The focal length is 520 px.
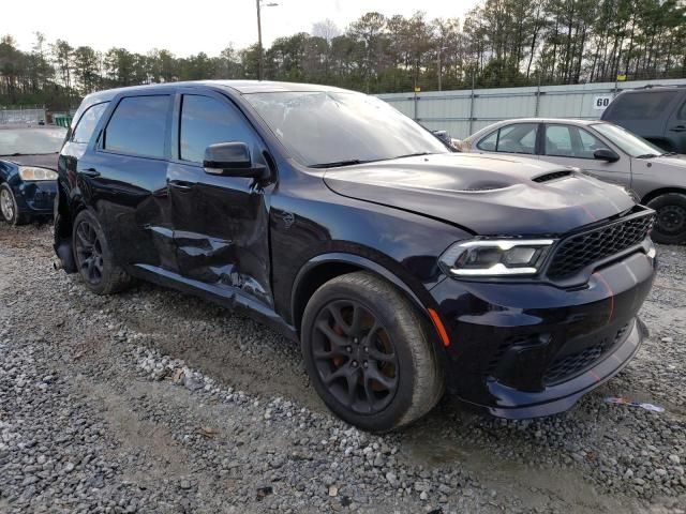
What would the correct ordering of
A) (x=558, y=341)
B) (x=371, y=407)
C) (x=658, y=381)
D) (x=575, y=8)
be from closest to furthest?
(x=558, y=341)
(x=371, y=407)
(x=658, y=381)
(x=575, y=8)

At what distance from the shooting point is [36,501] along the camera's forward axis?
2254 millimetres

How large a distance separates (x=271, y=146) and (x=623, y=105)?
24.3 feet

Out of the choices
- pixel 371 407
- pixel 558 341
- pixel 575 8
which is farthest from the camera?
pixel 575 8

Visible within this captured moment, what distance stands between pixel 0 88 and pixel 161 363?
89.4 meters

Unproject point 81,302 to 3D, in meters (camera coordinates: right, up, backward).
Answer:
(-2.36, -0.41, -4.73)

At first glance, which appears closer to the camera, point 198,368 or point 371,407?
point 371,407

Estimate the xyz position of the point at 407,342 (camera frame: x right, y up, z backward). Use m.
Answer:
(0.29, -0.38, -2.32)

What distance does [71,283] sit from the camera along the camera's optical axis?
5.28 meters

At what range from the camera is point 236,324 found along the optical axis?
4074 mm

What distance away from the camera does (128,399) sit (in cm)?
308

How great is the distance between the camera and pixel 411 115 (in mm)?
27516

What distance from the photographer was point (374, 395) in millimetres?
2611

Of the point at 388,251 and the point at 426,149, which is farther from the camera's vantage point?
the point at 426,149

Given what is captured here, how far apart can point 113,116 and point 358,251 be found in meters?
2.99

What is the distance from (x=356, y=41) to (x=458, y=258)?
2602 inches

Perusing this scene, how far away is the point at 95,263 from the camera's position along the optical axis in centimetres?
475

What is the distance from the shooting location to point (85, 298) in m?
4.84

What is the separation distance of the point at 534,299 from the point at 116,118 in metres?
3.71

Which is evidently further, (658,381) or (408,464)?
(658,381)

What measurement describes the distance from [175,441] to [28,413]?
934 millimetres

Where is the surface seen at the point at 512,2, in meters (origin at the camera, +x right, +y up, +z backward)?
(16.90, 25.32, -52.03)

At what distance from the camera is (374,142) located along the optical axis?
340cm
